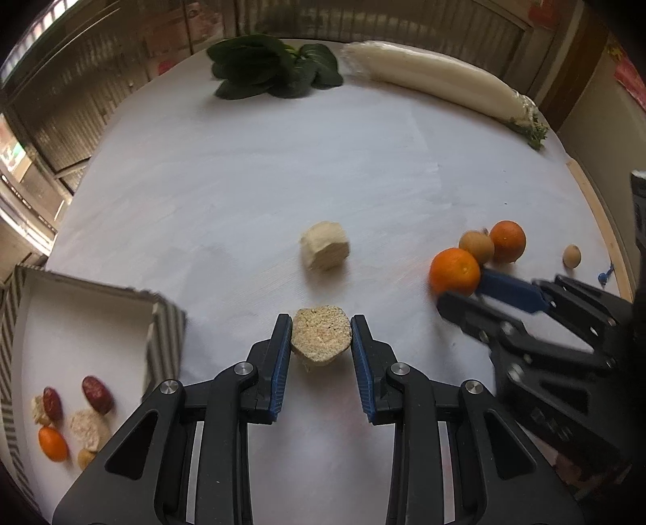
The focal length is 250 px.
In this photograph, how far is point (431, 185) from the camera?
186 mm

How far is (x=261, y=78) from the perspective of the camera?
0.234 metres

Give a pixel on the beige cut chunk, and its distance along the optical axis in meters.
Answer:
(321, 339), 0.106 meters

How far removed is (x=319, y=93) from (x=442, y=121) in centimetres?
15.0

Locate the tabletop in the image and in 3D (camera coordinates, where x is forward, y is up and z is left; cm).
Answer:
(283, 182), at (17.9, 6.1, 2.7)

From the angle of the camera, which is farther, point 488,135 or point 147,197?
point 488,135

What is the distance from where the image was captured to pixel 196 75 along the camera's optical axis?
0.889 feet

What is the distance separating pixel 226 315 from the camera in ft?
0.447

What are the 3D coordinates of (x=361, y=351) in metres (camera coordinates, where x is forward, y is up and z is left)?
(0.091, -0.034, -0.016)

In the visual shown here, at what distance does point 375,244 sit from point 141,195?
19.8 cm

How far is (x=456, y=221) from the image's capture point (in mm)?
173

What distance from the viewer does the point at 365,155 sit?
0.196 meters

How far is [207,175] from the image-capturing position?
0.181m

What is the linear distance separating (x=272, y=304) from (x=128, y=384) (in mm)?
112

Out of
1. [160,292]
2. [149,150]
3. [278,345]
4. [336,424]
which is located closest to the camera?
[278,345]

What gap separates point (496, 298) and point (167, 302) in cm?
19.5

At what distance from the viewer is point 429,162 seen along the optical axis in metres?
0.199

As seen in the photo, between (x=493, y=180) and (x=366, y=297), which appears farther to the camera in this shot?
(x=493, y=180)

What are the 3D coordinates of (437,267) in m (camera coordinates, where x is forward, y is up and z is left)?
(0.137, -0.002, -0.070)
